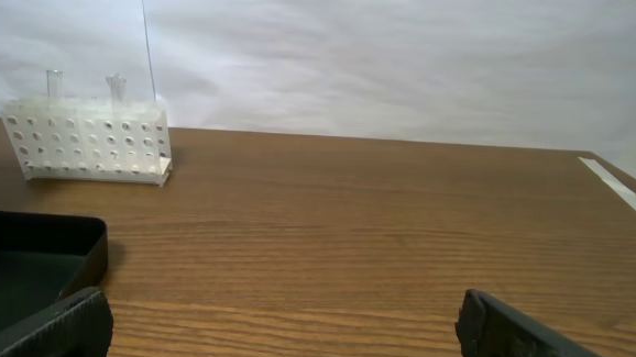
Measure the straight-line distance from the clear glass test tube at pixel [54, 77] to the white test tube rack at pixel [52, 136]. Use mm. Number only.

208

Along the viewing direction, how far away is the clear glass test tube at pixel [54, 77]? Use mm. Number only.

575

